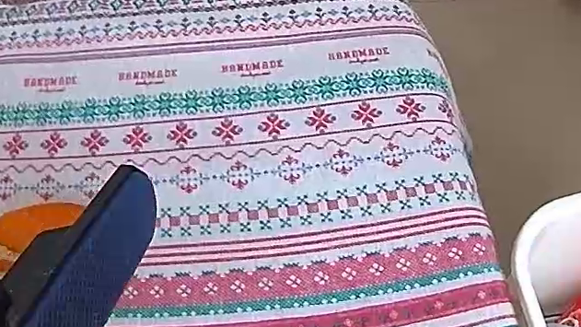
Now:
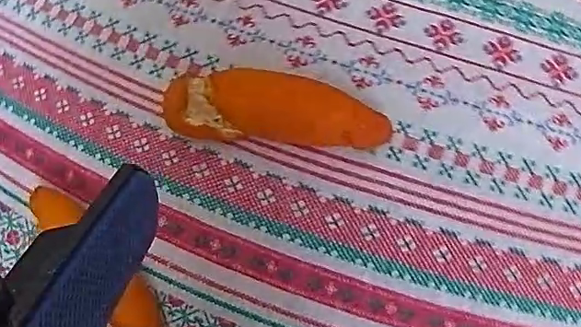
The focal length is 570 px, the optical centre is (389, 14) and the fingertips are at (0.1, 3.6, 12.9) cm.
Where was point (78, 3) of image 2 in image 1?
out of view
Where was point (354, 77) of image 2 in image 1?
[85, 192]
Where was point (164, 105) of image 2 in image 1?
out of view
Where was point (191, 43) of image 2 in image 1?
out of view
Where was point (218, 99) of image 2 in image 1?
[2, 238]
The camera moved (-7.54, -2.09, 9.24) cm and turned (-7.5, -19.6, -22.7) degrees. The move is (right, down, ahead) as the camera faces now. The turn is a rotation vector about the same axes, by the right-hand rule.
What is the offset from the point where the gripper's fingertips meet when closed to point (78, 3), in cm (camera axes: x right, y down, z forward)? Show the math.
Match in image 1: out of view, so can't triangulate
Depth by eye ≈ 25.6 cm
Right of the camera ≈ -15.7 cm
Down from the camera ≈ -0.5 cm
Offset = (right, down, depth) − fingertips = (-15.7, -0.5, 25.6) − (0.1, 3.6, 12.9) = (-15.8, -4.1, 12.7) cm
Is that point where the fingertips would close? no
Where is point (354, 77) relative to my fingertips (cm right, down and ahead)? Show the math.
Match in image 1: (85, 192)
Lens distortion: too large to triangulate
Depth by eye ≈ 25.1 cm
Right of the camera = (x − centre x) × depth / focal length = (354 − 389) × 25.1 / 570 = -1.5 cm
Down from the camera = (y − centre y) × depth / focal length = (77 − 14) × 25.1 / 570 = 2.8 cm
Offset = (right, down, depth) − fingertips = (-1.5, 2.8, 25.1) − (0.1, 3.6, 12.9) = (-1.6, -0.8, 12.2) cm
Is that point where the fingertips would close? no
